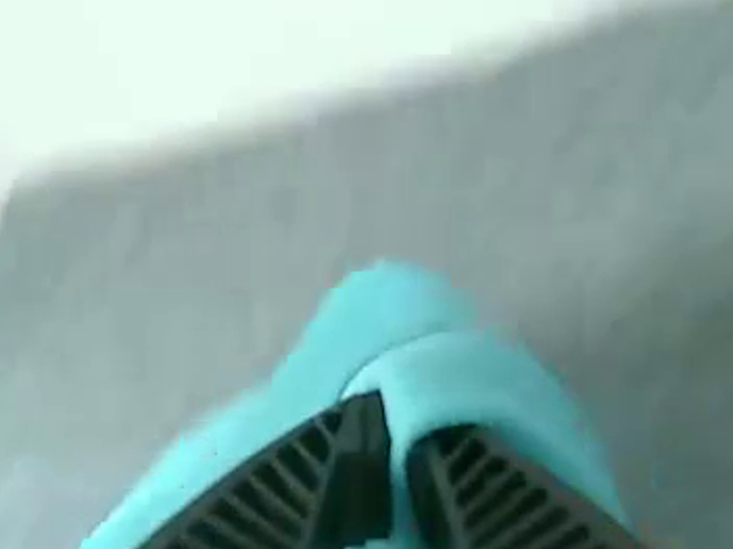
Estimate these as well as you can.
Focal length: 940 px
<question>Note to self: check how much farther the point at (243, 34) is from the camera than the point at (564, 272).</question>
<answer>The range offset of the point at (243, 34) beyond the point at (564, 272) is 4.1 in.</answer>
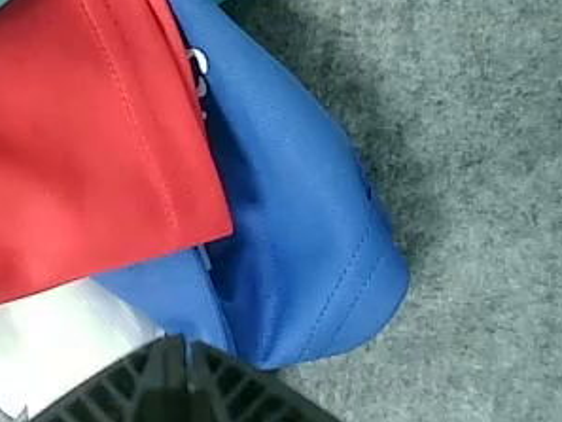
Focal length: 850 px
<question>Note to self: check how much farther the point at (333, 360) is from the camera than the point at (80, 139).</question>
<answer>The range offset of the point at (333, 360) beyond the point at (80, 139) is 2.2 in.</answer>
